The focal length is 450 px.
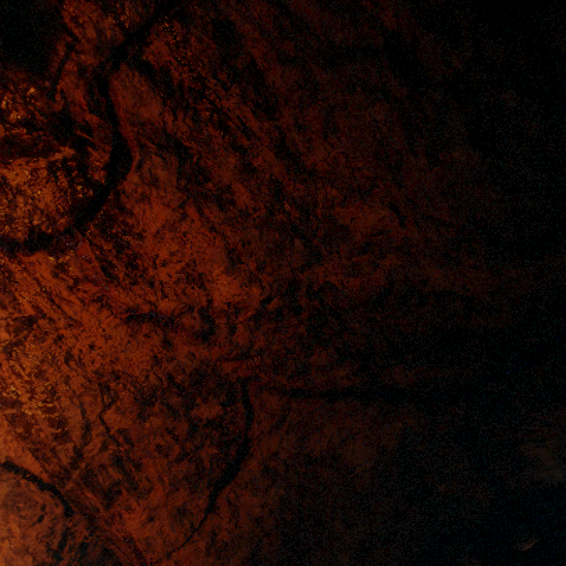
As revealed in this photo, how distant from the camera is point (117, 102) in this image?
222 cm

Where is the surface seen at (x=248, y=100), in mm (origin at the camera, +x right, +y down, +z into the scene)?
(-167, -897, 2195)

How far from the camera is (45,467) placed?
3.02 m

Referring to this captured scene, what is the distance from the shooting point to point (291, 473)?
3.01 meters

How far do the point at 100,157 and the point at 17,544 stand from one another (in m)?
2.76

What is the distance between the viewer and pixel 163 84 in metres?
2.20

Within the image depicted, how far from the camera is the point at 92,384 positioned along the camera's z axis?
2785 millimetres

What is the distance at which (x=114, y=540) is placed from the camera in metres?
3.19

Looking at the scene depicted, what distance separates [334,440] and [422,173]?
1.85 meters

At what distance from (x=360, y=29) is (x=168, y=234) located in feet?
4.51

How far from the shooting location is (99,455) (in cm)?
286

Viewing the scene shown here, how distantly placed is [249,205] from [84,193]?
2.77 ft

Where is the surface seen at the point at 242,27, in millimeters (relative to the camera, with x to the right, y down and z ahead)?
(-184, -1188, 2068)

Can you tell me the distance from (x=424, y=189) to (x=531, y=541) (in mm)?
2535

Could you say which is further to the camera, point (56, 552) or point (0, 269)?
point (56, 552)

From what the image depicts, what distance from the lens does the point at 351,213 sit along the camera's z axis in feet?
7.54

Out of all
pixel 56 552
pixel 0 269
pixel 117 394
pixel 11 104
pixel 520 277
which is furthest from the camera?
pixel 56 552

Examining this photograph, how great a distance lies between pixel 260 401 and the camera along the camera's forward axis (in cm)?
290

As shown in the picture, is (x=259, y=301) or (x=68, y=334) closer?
(x=259, y=301)

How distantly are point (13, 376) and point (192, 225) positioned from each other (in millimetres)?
1488

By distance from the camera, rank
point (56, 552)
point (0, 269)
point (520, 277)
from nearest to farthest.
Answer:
point (520, 277)
point (0, 269)
point (56, 552)

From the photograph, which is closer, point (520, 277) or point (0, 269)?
point (520, 277)

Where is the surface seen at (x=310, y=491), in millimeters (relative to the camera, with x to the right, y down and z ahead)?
(194, 1420, 3032)
